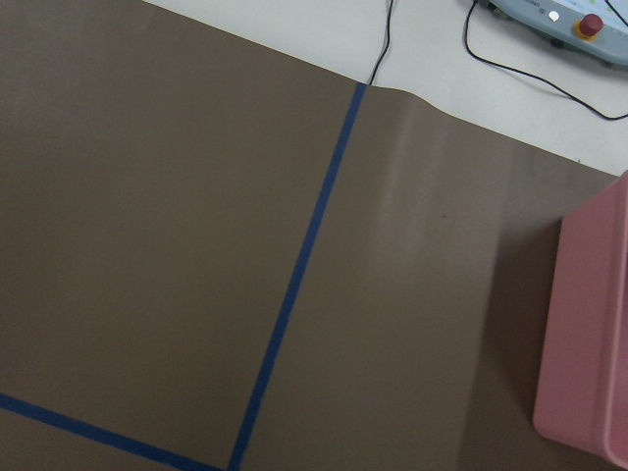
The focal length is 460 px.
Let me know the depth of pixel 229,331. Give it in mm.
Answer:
About 398 millimeters from the camera.
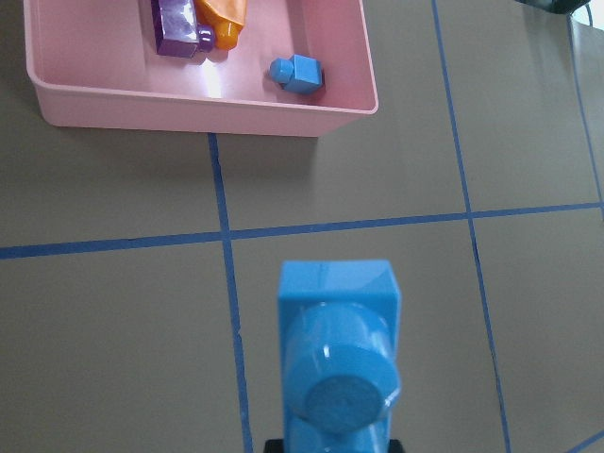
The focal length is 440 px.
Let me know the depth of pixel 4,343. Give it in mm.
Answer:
About 361 millimeters from the camera.
